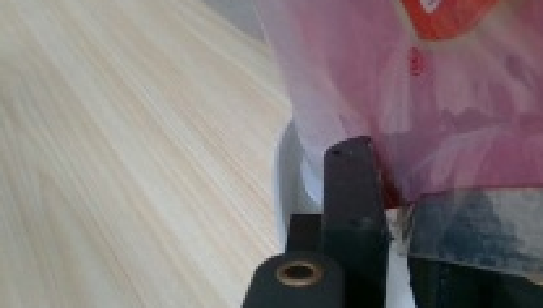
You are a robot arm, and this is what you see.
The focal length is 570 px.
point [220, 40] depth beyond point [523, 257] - 11.7 inches
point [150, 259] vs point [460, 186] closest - point [460, 186]
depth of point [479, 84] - 2.6 inches
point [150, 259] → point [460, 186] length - 8.6 inches
